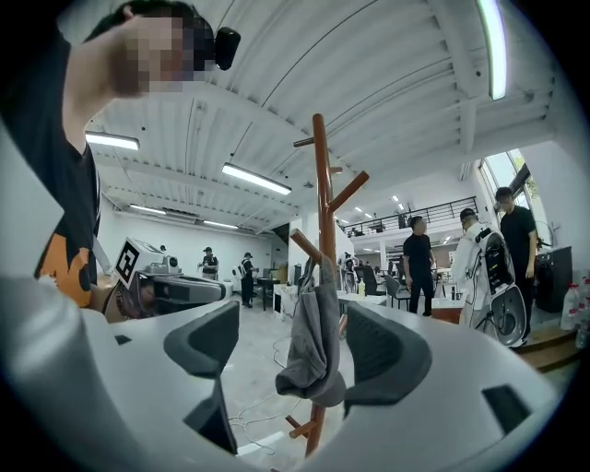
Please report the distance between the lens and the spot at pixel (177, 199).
I'd estimate 325.1 cm.
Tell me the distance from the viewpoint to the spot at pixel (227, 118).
Roughly 126.6 cm.
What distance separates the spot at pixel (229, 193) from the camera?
Depth: 277.2 cm.
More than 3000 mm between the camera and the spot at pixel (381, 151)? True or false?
False
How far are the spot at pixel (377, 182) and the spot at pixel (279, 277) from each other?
Close to 354.0 cm.
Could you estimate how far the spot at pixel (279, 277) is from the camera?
About 409.6 cm.
